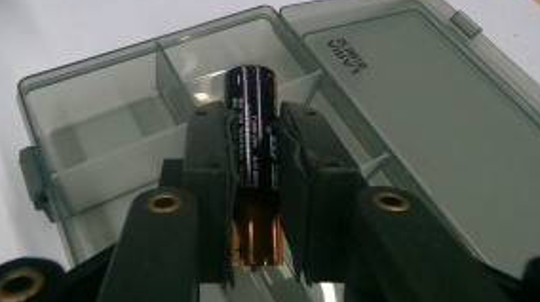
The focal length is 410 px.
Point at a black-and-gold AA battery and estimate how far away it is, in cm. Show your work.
Position in the image: (251, 95)
Opposite edges: (249, 65), (257, 266)
Size in the image = √((257 − 249)² + (266 − 65)²) = 201 px
Actual size ≈ 5.2 cm
Depth = focal length × actual size ÷ size in the image = 410 × 5.2 ÷ 201 = 10.6 cm
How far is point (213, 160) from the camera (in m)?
0.08
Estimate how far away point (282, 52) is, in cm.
22.3
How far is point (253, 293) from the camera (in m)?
0.18
